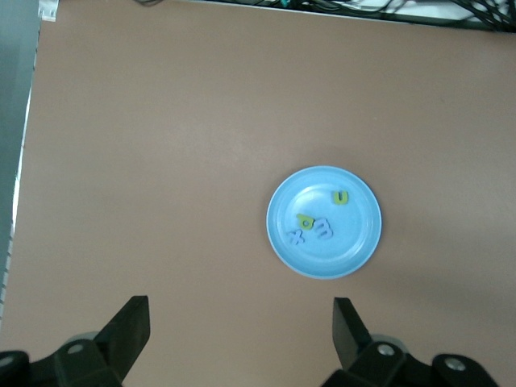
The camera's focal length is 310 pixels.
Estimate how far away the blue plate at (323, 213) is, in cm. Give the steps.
Real span ≈ 19.9 cm
Opposite edges: (267, 222), (380, 222)
Span in pixels = 380 − 267 = 113 px
Distance from the camera = focal length × real span / span in pixels = 310 × 19.9 / 113 = 54.6 cm
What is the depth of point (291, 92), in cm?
57.6
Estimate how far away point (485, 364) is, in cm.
52.6
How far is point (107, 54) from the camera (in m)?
0.651
